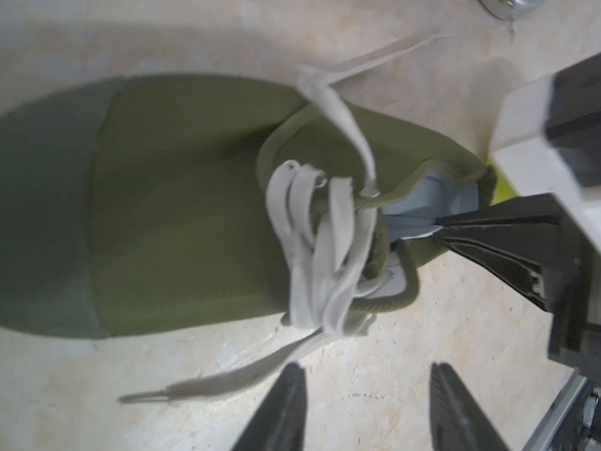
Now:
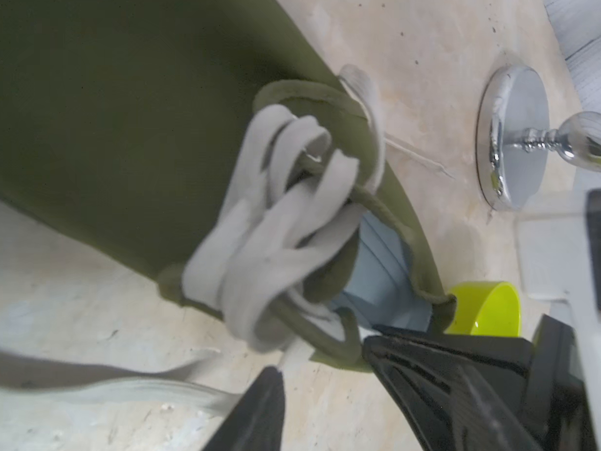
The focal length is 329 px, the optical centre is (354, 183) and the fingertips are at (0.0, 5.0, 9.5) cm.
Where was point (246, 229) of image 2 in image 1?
[307, 279]
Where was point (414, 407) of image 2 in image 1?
[489, 262]
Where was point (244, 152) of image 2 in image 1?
[276, 225]
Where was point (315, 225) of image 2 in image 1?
[346, 248]
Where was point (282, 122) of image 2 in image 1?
[286, 188]
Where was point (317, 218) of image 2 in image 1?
[344, 242]
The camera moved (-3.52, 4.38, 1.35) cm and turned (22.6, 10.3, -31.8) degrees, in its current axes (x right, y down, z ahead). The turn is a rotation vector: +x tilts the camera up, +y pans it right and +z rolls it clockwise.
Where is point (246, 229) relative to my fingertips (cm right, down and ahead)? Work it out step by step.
Match in image 1: (307, 279)
Lens distortion: small
With the camera's turn undone = (307, 279) rotated by (-22.6, -10.3, 31.8) degrees = (131, 378)
Disparity in y = 378 - 229 = 149 px
Pixels from centre = 378 - 183 = 195 px
Depth = (focal length * move down - pixels from centre * move ahead) / disparity = (329 * 4.38 - 195 * 1.35) / 149 = (1441.02 - 263.25) / 149 = 1177.77 / 149 = 7.9 cm
Right of the camera = (x - centre x) * depth / focal length = (246 - 354) * 7.9 / 329 = -2.6 cm
Down from the camera = (y - centre y) * depth / focal length = (229 - 183) * 7.9 / 329 = 1.1 cm
From the fingertips = (right, down, depth) - fingertips = (-2.6, 1.1, 7.9) - (0.0, 5.0, 9.5) = (-2.6, -3.9, -1.6) cm
Between the fingers? no
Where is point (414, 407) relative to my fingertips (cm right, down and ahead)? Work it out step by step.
Match in image 1: (489, 262)
Lens distortion: small
With the camera's turn undone = (489, 262) rotated by (-22.6, -10.3, 31.8) degrees = (338, 468)
Disparity in x = 338 - 414 = -76 px
Pixels from centre = 338 - 354 = -16 px
Depth = (focal length * move right - pixels from centre * move ahead) / disparity = (329 * (-3.52) - (-16) * 1.35) / (-76) = (-1158.08 - (-21.6)) / (-76) = -1136.48 / (-76) = 15.0 cm
Right of the camera ≈ 2.7 cm
Down from the camera ≈ 9.5 cm
From the fingertips = (right, down, depth) - fingertips = (2.7, 9.5, 15.0) - (0.0, 5.0, 9.5) = (2.7, 4.5, 5.5) cm
Between the fingers? no
